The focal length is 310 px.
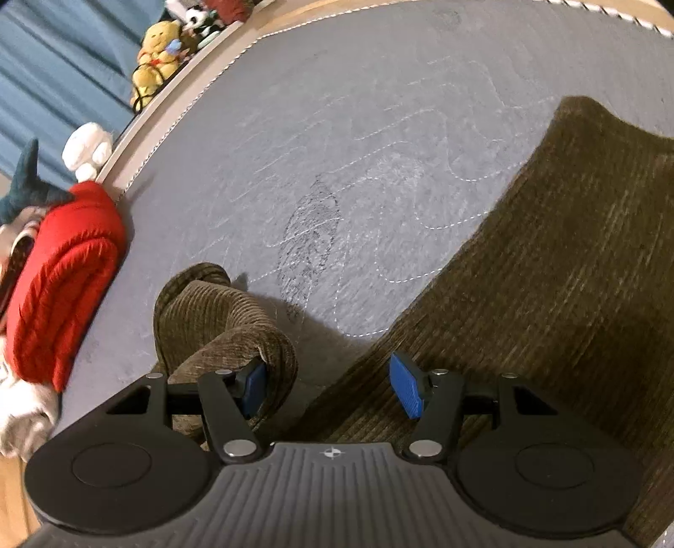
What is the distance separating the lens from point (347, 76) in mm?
414

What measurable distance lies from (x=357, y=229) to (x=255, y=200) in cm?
18.2

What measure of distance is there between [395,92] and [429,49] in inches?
4.28

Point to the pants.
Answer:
(219, 320)

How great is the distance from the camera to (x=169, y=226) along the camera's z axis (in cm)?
54.4

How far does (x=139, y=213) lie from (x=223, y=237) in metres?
0.531

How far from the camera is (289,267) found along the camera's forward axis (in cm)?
30.8

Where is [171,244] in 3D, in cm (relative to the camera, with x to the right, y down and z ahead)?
(-29.1, -7.0, 50.6)

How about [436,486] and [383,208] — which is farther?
[383,208]

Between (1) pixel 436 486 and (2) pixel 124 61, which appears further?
(2) pixel 124 61

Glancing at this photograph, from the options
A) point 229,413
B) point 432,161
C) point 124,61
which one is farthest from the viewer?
point 124,61

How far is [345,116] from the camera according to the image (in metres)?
0.365

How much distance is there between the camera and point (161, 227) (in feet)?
1.884

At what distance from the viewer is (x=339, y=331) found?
0.810ft

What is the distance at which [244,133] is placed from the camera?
524 millimetres

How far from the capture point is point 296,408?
8.56 inches

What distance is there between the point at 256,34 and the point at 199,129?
0.598m

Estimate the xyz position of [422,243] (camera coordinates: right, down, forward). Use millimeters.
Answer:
(67, -31, 237)
